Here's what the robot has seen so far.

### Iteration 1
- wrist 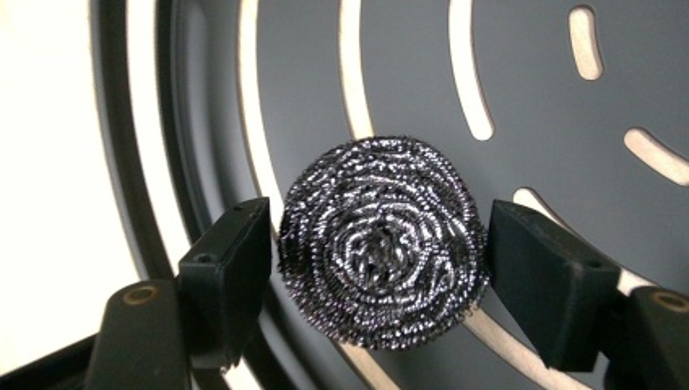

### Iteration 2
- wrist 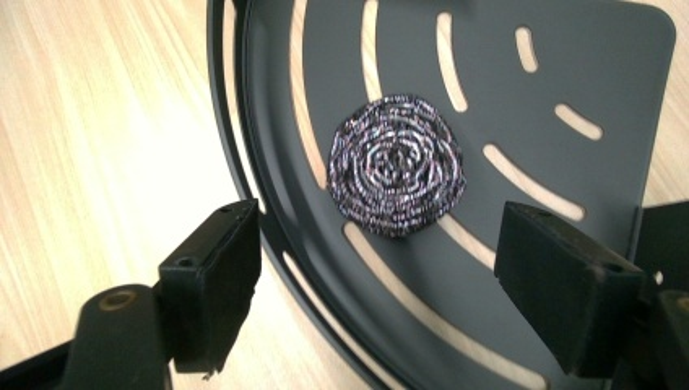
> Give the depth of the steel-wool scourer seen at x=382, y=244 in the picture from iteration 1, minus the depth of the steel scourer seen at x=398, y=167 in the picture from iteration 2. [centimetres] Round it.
-6 centimeters
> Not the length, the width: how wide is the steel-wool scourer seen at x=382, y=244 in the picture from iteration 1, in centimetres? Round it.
5 centimeters
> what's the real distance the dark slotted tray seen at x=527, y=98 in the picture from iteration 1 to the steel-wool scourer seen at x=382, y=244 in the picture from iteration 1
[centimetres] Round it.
8 centimeters
